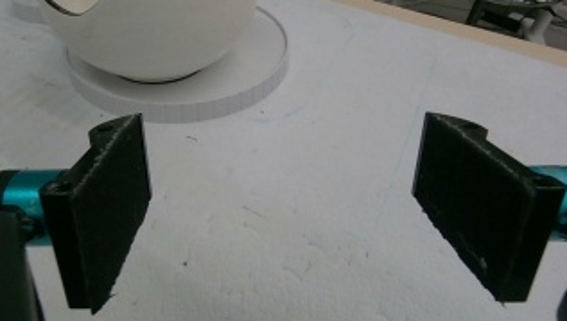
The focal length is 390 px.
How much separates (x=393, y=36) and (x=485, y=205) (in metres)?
0.29

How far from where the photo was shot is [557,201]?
3.04 inches

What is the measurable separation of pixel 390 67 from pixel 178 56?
0.17 m

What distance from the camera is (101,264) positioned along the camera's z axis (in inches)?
3.09

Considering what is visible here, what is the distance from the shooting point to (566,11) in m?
2.00

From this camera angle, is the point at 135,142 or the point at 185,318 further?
the point at 185,318

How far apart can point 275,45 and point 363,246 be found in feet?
0.57

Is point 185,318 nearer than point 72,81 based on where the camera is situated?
Yes

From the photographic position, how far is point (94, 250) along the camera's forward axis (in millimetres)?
76

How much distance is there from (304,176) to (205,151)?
60 millimetres

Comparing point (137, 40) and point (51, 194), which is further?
point (137, 40)

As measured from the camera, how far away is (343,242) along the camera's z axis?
0.647 feet

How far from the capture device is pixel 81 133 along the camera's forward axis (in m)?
0.23

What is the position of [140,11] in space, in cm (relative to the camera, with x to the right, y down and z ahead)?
(-7.2, -7.5, 19.0)

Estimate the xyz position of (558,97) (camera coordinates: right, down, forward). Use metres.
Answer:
(0.205, -0.047, 0.309)

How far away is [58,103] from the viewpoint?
247mm

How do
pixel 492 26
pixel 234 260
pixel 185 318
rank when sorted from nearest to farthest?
pixel 185 318
pixel 234 260
pixel 492 26

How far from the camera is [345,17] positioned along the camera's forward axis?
371 mm

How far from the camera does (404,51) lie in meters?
0.34

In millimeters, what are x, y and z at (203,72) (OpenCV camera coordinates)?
(-56, -61, 266)

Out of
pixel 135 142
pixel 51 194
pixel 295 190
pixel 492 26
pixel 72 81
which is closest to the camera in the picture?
pixel 51 194

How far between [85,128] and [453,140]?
8.39 inches

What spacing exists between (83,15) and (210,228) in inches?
4.97
